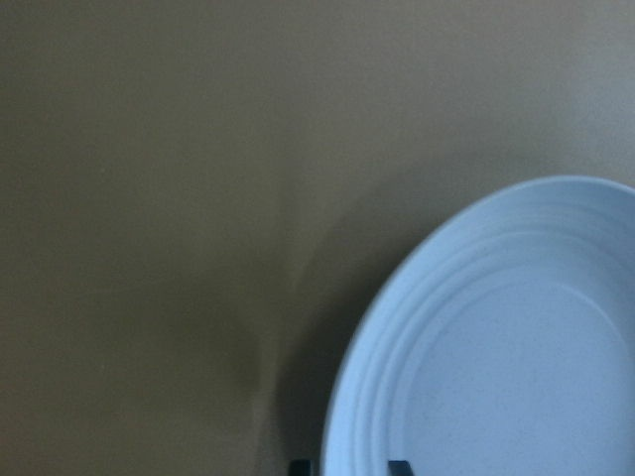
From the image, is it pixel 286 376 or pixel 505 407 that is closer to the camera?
pixel 286 376

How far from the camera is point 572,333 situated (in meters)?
0.224

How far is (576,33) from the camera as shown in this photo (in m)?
0.242

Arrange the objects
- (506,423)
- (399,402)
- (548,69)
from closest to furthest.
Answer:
(399,402) → (506,423) → (548,69)

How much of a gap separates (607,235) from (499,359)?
0.077m

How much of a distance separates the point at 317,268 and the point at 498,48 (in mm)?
142

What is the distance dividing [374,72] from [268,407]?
0.150 metres

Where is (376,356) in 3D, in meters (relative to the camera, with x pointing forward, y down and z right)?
(0.180, 0.045, 0.023)

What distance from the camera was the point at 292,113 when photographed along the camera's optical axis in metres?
0.194

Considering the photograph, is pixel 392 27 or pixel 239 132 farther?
pixel 392 27

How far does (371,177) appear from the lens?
203mm

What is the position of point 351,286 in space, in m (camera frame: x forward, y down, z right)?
(0.198, 0.019, 0.014)

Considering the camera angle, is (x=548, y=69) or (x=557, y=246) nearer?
(x=557, y=246)

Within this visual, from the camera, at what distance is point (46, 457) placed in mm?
162

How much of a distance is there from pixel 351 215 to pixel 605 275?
0.131 meters

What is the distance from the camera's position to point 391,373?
0.186 meters

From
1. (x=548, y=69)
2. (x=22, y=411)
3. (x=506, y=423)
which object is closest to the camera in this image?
(x=22, y=411)

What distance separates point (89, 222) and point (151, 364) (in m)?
0.057

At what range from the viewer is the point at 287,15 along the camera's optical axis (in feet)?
0.640

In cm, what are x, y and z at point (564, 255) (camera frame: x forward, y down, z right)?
(21.5, 0.7, 11.5)

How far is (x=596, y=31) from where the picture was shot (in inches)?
9.68

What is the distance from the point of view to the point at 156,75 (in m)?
0.178

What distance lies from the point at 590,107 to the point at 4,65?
26.7 cm
